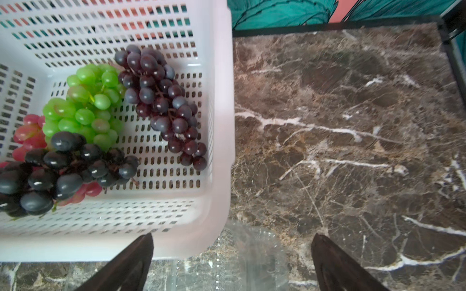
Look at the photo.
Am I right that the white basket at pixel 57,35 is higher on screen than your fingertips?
Yes.
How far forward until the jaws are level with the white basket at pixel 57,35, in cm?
20.0 centimetres ahead.
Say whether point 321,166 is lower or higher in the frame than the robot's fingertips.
Point 321,166 is higher in the frame.
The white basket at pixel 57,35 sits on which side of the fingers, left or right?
Left, I think.
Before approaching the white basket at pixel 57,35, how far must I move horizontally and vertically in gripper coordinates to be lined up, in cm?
Move 23.9 centimetres left and 11.9 centimetres up.
